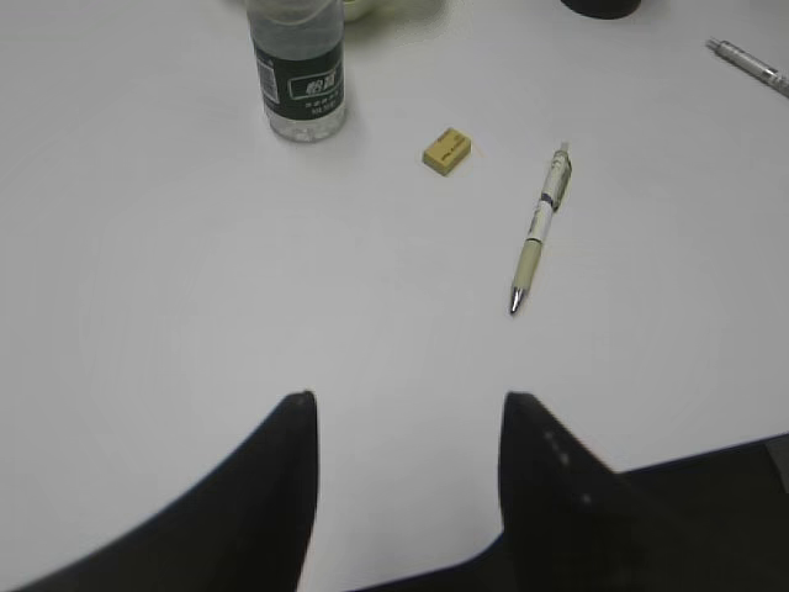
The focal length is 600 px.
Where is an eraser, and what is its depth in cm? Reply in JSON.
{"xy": [446, 151], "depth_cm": 43.1}
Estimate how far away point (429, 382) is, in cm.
35.5
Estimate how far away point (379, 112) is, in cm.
46.2
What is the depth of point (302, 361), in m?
0.358
